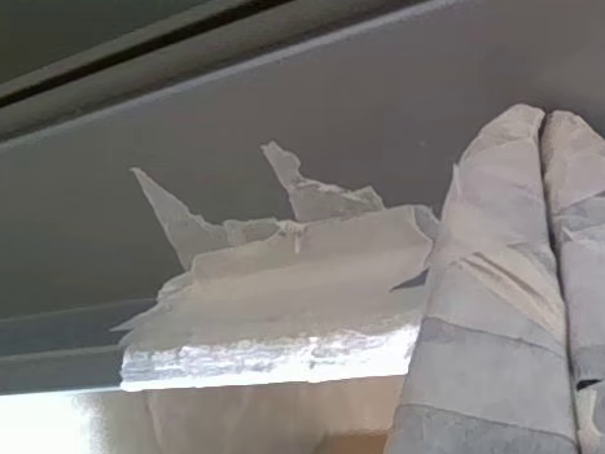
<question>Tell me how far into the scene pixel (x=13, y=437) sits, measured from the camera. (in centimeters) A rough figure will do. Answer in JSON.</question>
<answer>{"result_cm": 126}</answer>
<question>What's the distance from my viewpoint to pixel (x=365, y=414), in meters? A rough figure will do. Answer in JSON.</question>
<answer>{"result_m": 1.73}</answer>
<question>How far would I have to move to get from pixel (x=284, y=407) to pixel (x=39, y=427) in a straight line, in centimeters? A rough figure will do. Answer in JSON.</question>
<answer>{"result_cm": 47}</answer>
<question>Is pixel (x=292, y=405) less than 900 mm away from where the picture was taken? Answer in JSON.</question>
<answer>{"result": false}</answer>
